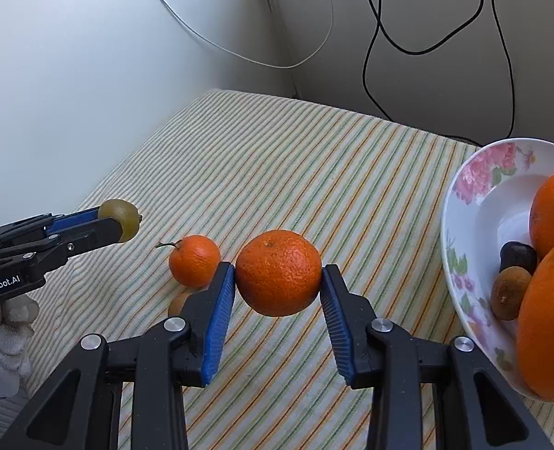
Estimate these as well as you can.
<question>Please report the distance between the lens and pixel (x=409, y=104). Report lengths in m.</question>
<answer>roughly 0.400 m</answer>
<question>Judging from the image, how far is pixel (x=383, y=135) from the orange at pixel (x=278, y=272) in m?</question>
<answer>roughly 0.182 m</answer>
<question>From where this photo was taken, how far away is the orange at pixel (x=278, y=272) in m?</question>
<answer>roughly 0.107 m</answer>
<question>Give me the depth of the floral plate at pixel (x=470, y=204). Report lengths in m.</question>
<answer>roughly 0.143 m</answer>
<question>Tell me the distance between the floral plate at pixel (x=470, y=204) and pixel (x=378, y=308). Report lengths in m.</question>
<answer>roughly 0.085 m</answer>
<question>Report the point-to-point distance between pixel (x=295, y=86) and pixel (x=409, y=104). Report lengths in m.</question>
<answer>roughly 0.247 m</answer>
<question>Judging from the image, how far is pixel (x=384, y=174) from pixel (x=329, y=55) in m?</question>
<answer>roughly 0.336 m</answer>
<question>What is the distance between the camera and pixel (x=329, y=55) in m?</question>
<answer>roughly 0.424 m</answer>
